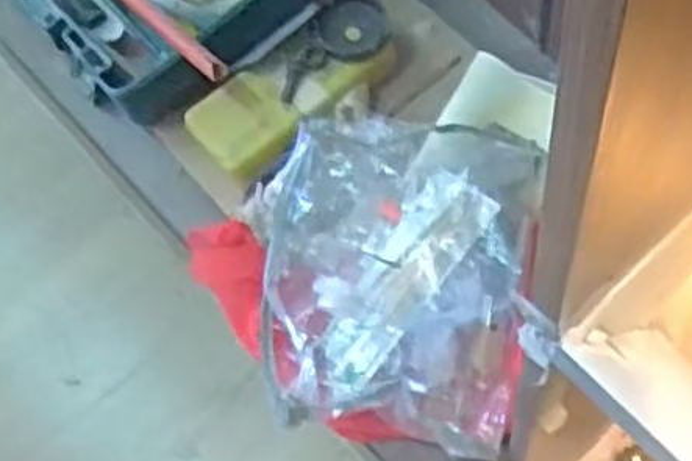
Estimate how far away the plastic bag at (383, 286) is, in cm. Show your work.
Edges: (455, 126), (455, 457)
Actual size ~ 31.4 cm
Apparent size = 457 - 126 = 331 px
Focal length ~ 1050 px
Depth = focal length * actual size / apparent size = 1050 * 31.4 / 331 = 99.6 cm
